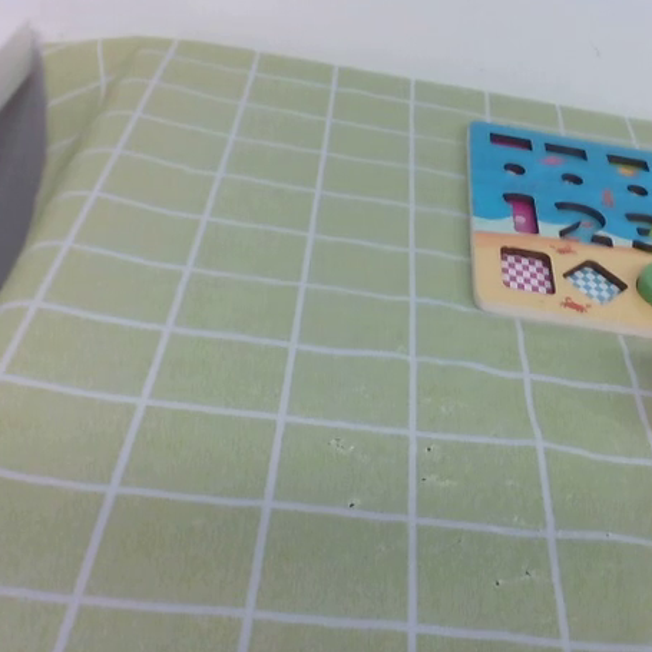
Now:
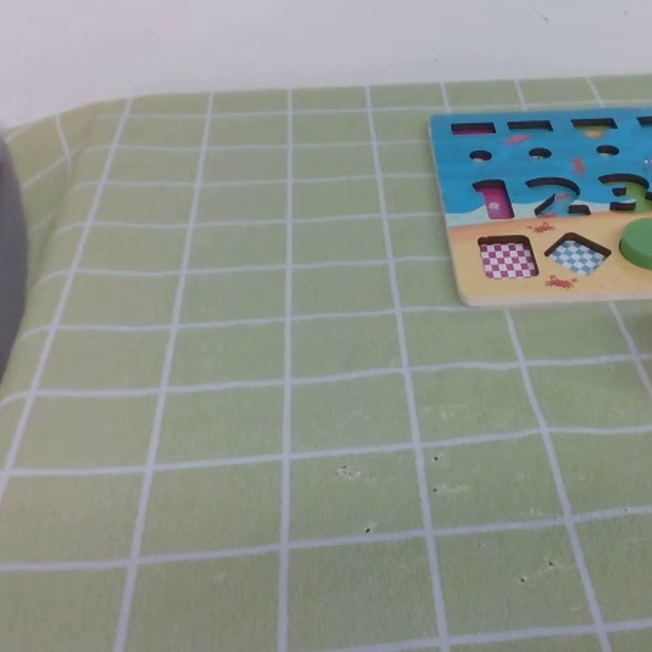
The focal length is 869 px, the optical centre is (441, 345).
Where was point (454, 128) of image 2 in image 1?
[493, 137]
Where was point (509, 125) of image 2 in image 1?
[546, 146]
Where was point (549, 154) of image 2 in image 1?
[580, 181]
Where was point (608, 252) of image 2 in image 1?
[624, 287]
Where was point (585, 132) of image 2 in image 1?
[618, 168]
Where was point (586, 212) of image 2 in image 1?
[609, 244]
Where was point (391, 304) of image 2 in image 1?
[407, 292]
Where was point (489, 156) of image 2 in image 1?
[522, 171]
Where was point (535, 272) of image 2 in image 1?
[551, 291]
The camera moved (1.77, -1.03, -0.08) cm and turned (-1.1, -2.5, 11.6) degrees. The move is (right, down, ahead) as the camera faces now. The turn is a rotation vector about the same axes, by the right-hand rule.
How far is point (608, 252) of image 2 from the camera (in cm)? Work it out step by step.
Same point in image 1: (624, 287)
Lens distortion: small
With the camera's turn undone = (624, 287) rotated by (1.1, 2.5, -11.6) degrees = (647, 230)
Shift in x = 647 - 608 = 39 px
Pixels from centre = 647 - 441 = 206 px
Depth = (focal length · move right - pixels from centre · move ahead) / shift = (869 · 1.77 - 206 · (-0.08)) / 39 = (1538.13 - (-16.48)) / 39 = 1554.61 / 39 = 39.9 cm
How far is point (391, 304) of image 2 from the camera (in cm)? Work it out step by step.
Same point in image 1: (407, 292)
Lens distortion: small
With the camera's turn undone = (407, 292) rotated by (1.1, 2.5, -11.6) degrees = (433, 280)
Shift in x = 433 - 391 = 42 px
Pixels from centre = 433 - 441 = -8 px
Depth = (focal length · move right - pixels from centre · move ahead) / shift = (869 · 1.77 - (-8) · (-0.08)) / 42 = (1538.13 - 0.64) / 42 = 1537.49 / 42 = 36.6 cm
